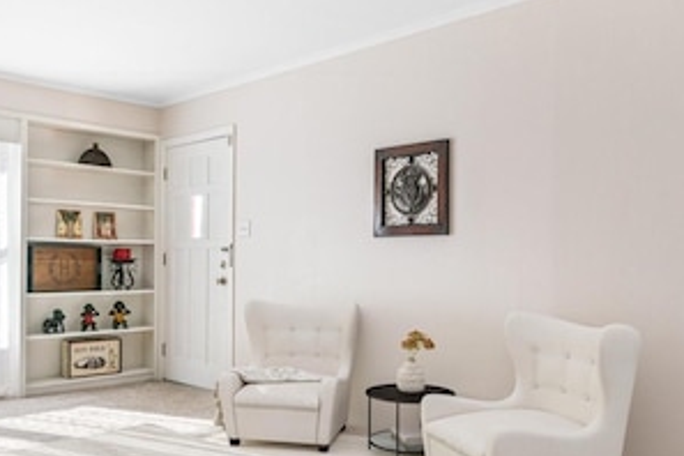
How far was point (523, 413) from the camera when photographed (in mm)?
3387

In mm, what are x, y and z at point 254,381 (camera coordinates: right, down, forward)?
(-562, 989, 4316)

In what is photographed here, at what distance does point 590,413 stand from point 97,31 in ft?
12.6

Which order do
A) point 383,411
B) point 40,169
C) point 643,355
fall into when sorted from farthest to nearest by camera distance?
1. point 40,169
2. point 383,411
3. point 643,355

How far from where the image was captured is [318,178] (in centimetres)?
503

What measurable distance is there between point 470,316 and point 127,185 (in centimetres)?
393

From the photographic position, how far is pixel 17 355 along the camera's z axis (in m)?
5.54

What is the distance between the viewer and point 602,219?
11.7ft

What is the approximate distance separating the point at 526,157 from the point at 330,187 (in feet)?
5.10

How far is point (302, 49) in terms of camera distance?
502 cm

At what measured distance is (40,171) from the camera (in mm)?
6015

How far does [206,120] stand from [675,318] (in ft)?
13.7

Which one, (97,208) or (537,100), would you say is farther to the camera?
(97,208)

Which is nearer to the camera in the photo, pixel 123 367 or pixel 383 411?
pixel 383 411

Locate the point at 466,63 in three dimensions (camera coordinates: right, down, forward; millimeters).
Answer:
(757, -995, 4197)

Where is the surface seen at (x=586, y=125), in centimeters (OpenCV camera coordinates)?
(130, -54, 365)

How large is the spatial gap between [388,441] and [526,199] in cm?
166

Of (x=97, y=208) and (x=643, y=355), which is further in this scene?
(x=97, y=208)

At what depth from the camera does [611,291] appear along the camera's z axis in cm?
351

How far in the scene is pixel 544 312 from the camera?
376 centimetres

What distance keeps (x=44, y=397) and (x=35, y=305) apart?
0.81 meters

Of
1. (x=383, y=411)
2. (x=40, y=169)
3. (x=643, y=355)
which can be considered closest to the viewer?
(x=643, y=355)

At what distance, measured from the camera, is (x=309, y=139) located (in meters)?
5.11
